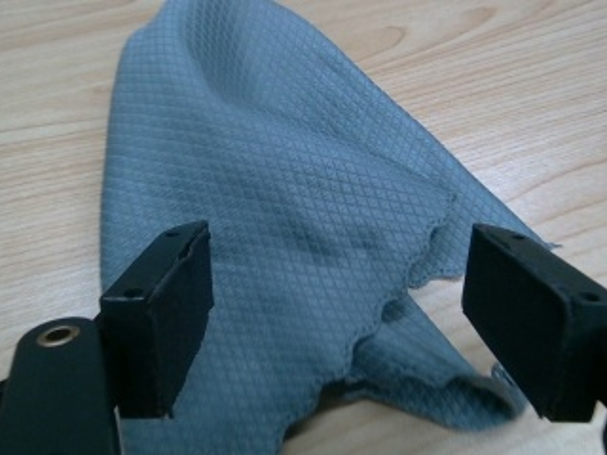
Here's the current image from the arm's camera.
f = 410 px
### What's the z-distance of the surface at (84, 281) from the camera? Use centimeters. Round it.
13 centimeters

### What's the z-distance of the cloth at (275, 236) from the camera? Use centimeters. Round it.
12 centimeters

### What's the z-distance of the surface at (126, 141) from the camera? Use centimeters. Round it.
14 centimeters

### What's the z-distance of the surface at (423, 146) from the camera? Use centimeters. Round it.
15 centimeters

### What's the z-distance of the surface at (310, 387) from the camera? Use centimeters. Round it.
10 centimeters

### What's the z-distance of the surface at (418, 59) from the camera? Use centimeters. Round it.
19 centimeters

